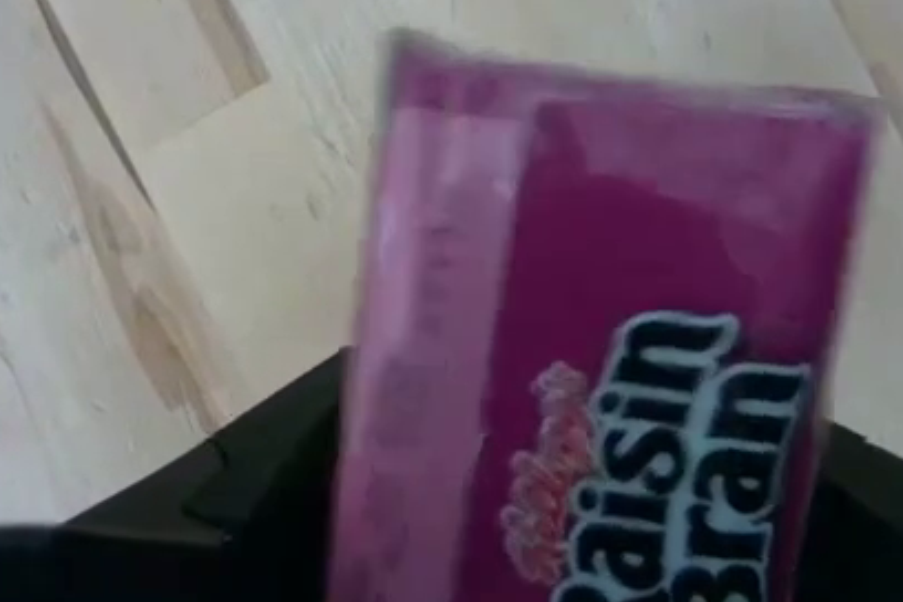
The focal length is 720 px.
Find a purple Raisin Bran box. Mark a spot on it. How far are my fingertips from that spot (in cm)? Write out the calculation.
Where the fingertips would meet: pixel (517, 380), depth ≈ 11.0 cm
Purple Raisin Bran box: pixel (609, 240), depth ≈ 6.0 cm
Forward = object depth - fingertip depth = 6.0 - 11.0 = -5.0 cm
Right of the fingertips ≈ 0.3 cm
Down from the fingertips ≈ -2.0 cm
Straight-line distance = √(forward² + right² + down²) = √((-5.0)² + 0.3² + (-2.0)²) = 5.4 cm
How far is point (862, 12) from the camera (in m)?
0.17
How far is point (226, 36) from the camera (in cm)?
18.4
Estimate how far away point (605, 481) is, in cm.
6.0
